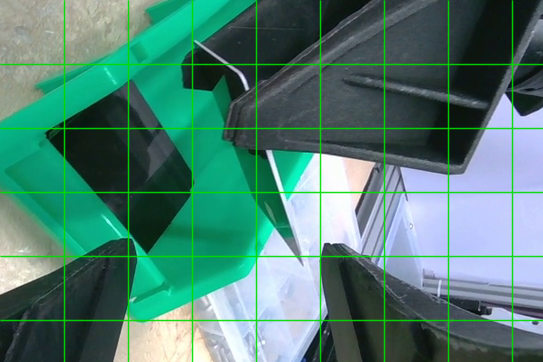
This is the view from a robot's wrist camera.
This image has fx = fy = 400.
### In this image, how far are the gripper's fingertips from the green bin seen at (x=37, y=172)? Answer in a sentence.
I estimate 82 millimetres.

